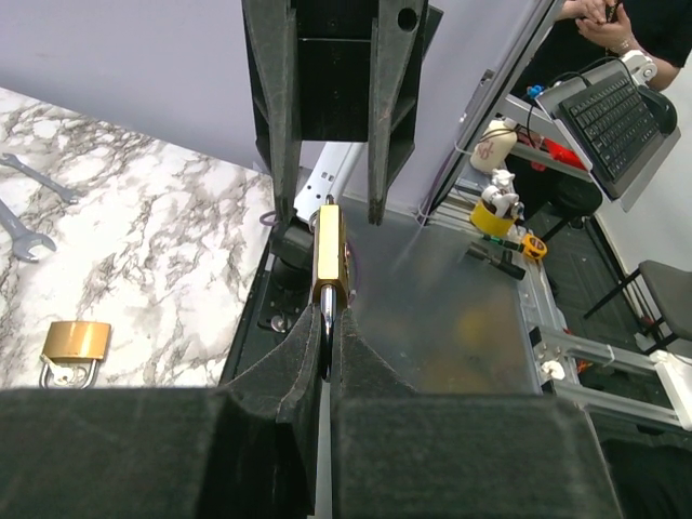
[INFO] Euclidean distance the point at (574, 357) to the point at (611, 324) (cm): 173.0
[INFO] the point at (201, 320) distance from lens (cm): 60.5
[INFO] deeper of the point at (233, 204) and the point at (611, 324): point at (611, 324)
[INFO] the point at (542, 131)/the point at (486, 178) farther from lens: point at (486, 178)
